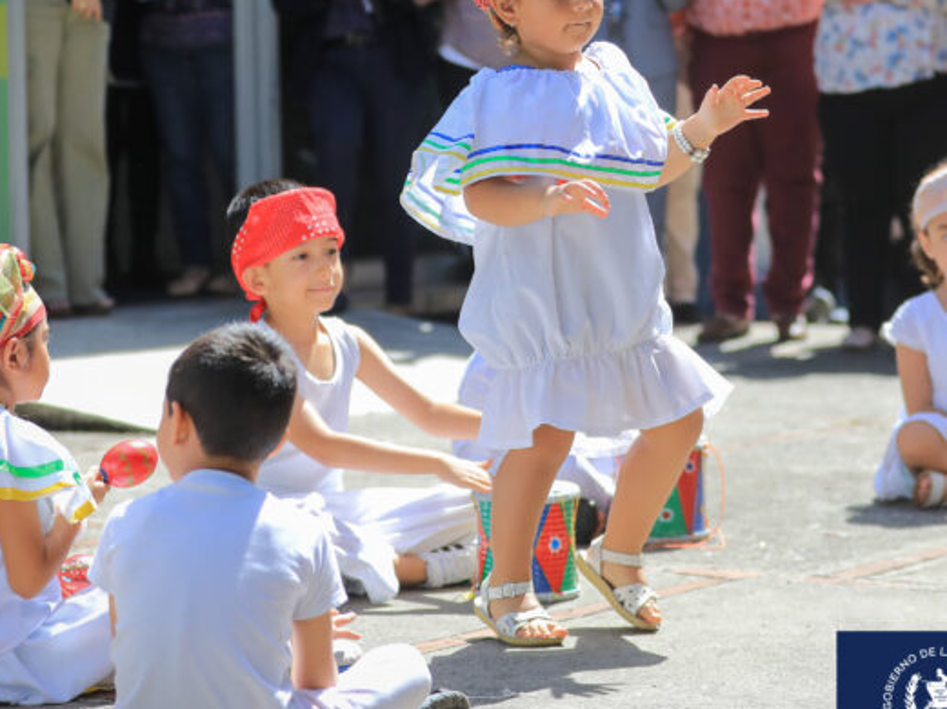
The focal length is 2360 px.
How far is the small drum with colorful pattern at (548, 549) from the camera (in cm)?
502.0
